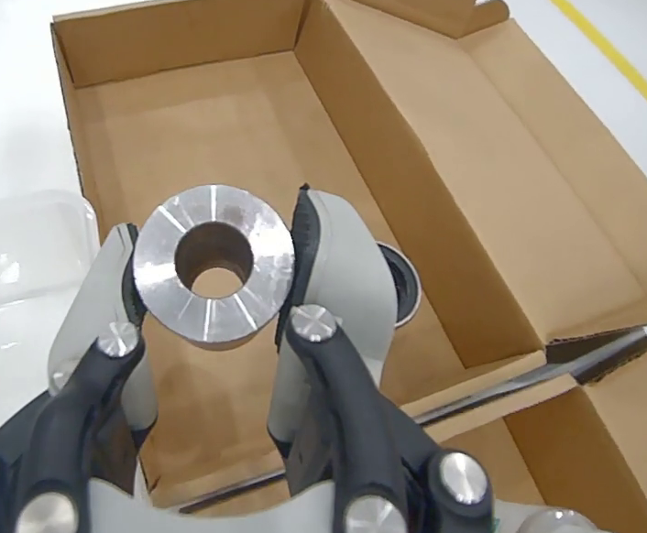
Q: Which would the camera see as farther away: point (474, 394) or point (422, 254)?
A: point (422, 254)
Q: Which would the camera see as farther away: point (617, 10) or point (378, 183)?
A: point (617, 10)
Q: Which would the camera see as farther away: point (573, 46) or point (192, 406)?
A: point (573, 46)
Q: Find the distance between point (573, 46) and point (474, 394). Use centimetres.
A: 185.9cm
Q: At what distance from the camera does point (64, 78) appear? Use centimetres.
A: 27.0cm
Q: Estimate the distance that separates point (192, 406) and point (64, 78). Use centimetres.
A: 24.1cm
